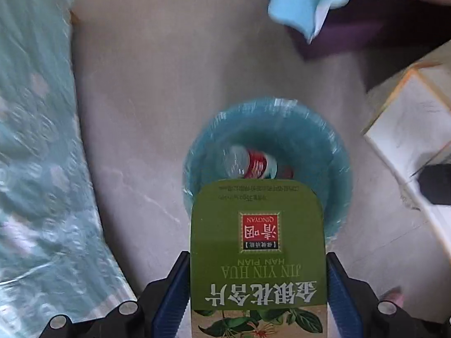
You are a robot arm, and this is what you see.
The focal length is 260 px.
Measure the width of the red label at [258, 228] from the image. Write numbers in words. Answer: Fifteen millimetres.
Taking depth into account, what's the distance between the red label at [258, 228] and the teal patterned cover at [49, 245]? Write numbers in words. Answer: Three hundred seventy-four millimetres.
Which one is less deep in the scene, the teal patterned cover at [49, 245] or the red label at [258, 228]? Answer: The red label.
